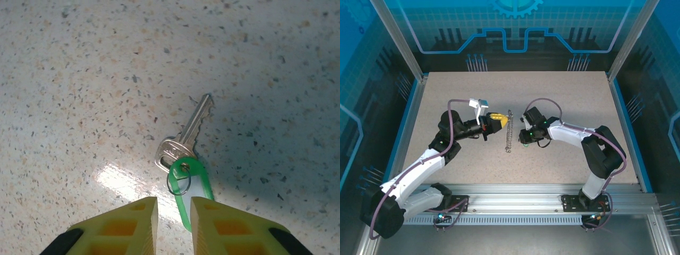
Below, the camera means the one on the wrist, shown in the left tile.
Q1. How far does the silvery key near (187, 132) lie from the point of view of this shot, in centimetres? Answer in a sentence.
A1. The camera sees the silvery key near (187, 132) at a depth of 12.5 cm.

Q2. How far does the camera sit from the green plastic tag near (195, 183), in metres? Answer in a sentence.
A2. The depth of the green plastic tag near (195, 183) is 0.125 m.

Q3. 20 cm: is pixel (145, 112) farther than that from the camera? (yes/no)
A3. No

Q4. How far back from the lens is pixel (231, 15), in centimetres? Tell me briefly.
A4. The depth of pixel (231, 15) is 11.3 cm.

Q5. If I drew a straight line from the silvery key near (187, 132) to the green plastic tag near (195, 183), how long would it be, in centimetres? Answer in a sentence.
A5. The distance from the silvery key near (187, 132) to the green plastic tag near (195, 183) is 3.1 cm.

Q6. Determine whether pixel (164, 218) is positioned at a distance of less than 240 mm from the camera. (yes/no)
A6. Yes

